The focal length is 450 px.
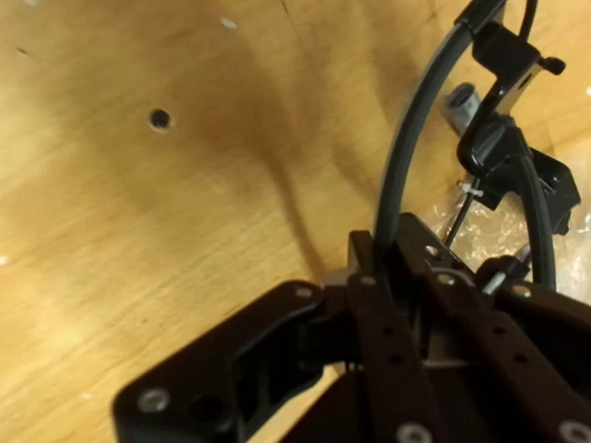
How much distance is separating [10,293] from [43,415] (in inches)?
2.94

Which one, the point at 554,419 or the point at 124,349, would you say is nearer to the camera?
the point at 554,419

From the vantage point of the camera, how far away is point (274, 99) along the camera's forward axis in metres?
0.235

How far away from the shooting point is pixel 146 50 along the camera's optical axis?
21.3 cm

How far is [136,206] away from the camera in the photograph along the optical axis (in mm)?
232

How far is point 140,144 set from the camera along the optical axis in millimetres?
224

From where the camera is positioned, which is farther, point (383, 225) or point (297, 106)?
point (297, 106)

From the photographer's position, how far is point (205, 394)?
0.280 ft

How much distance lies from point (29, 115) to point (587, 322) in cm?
22.8

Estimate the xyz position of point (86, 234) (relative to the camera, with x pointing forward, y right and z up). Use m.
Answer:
(0.230, -0.105, -0.006)

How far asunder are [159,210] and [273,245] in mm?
65

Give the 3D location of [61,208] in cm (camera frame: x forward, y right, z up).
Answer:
(22.3, -11.4, 0.6)

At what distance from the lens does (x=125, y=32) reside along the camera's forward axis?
20.9cm

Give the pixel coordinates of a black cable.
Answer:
(411, 133)

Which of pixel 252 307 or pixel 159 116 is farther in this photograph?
pixel 159 116

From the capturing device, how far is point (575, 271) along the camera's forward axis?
311 millimetres

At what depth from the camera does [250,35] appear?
0.223m

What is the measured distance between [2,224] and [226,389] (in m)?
0.184
